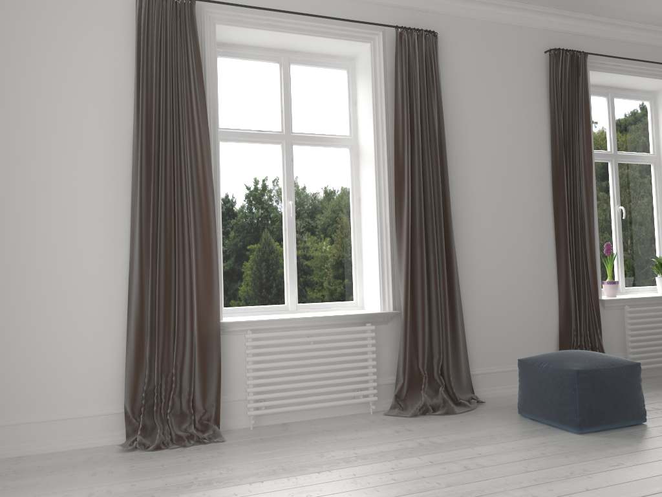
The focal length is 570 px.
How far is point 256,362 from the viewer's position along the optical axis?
3.69m

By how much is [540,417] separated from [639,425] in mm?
564

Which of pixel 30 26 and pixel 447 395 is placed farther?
pixel 447 395

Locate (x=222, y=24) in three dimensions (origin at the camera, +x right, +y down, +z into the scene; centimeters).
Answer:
(-71, -147, 377)

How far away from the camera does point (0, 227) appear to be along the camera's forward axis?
3221 millimetres

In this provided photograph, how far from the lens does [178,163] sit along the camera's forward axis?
11.4ft

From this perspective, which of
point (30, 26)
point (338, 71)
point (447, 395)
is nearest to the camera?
point (30, 26)

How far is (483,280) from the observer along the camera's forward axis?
4.34 metres

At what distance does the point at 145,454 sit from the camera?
3.13 meters

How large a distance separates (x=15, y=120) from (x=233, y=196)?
4.61 ft

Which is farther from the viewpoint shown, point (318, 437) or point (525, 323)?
point (525, 323)

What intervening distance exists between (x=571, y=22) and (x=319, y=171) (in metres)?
2.49

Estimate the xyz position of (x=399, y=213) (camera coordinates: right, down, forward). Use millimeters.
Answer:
(482, -246, 4011)

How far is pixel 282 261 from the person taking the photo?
4.16 metres

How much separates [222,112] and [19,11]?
52.9 inches

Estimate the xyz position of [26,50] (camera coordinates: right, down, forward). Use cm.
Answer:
(-176, -115, 332)

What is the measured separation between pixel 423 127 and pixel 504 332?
65.9 inches

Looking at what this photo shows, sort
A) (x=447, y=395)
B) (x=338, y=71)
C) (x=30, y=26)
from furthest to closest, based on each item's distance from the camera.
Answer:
1. (x=338, y=71)
2. (x=447, y=395)
3. (x=30, y=26)

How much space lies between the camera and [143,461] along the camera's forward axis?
119 inches

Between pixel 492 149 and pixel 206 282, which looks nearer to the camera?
pixel 206 282

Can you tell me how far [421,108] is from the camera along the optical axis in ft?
13.6

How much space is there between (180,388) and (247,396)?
0.41 m

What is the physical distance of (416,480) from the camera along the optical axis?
8.52 feet
